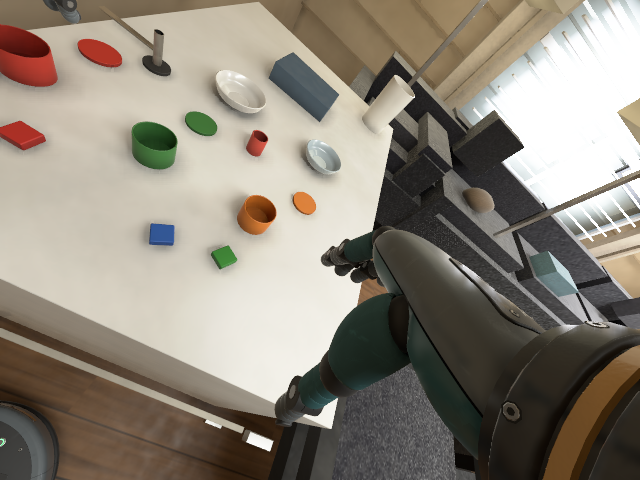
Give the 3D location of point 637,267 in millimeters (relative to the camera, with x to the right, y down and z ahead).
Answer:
(4256, 369, 3222)

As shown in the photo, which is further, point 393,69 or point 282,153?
point 393,69

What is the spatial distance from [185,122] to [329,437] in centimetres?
82.3

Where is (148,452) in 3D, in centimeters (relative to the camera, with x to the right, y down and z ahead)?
(-62.7, 77.7, 87.9)

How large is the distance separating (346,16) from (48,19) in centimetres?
240.4

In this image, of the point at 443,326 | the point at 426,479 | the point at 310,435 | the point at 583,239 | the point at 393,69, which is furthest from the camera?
the point at 583,239

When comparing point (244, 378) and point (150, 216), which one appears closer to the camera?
point (244, 378)

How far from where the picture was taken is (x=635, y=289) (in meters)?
3.466

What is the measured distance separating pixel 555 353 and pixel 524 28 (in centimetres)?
271.1

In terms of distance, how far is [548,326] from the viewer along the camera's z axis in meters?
2.238

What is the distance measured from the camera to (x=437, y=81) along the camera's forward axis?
2.429 metres

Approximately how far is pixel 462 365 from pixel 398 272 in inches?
1.70

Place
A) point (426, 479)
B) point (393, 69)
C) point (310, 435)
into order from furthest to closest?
point (393, 69)
point (426, 479)
point (310, 435)

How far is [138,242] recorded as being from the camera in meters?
0.383

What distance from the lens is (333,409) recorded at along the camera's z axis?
1.423 ft

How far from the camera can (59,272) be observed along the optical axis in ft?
1.041

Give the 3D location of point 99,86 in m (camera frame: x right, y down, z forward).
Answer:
(-0.428, -0.298, 0.466)

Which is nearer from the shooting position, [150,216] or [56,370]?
[150,216]

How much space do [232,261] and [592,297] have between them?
3.893 metres

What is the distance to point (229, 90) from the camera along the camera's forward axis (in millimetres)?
661

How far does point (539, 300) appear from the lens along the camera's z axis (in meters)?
2.148

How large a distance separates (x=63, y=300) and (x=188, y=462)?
1007 millimetres

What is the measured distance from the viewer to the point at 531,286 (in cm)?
205.9
